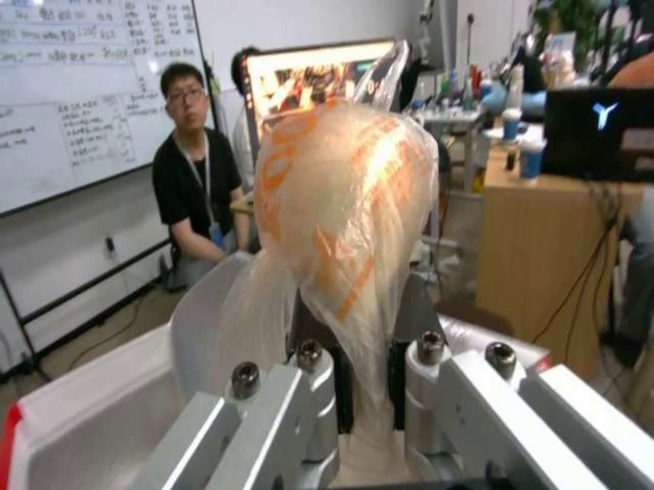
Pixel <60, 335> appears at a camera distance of 2.15 metres.
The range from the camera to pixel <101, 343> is 2.17 metres.
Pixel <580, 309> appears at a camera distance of 1.36 metres.
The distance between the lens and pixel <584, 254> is 1.29 metres.
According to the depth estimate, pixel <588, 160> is 1.27 metres from the camera.
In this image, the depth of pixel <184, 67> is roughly 1.48 metres.
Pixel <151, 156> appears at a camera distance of 2.31 metres.
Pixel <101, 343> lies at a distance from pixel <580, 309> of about 2.68 metres.
